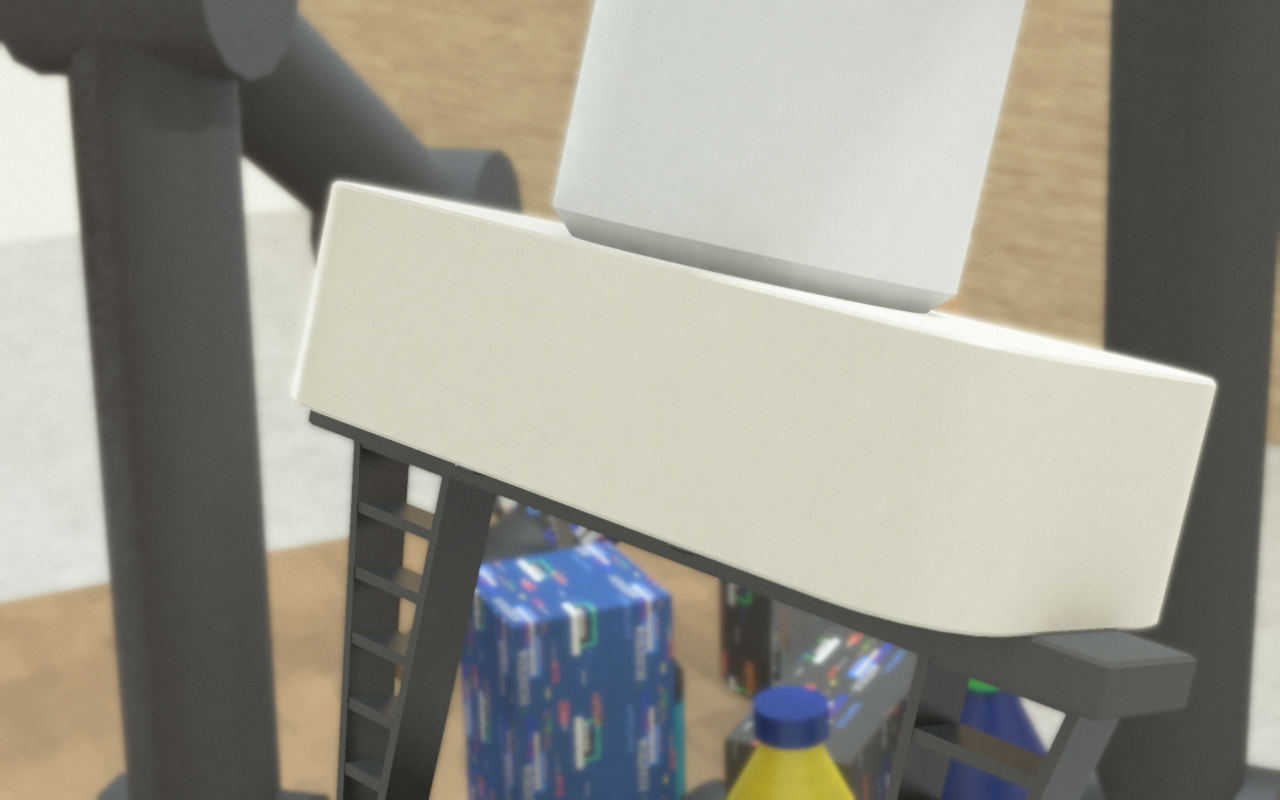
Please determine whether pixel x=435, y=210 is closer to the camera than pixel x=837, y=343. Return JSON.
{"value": false}

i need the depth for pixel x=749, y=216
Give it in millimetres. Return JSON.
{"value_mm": 211}

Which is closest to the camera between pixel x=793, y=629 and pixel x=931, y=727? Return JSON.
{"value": "pixel x=931, y=727"}

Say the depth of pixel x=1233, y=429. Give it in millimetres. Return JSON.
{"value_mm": 603}

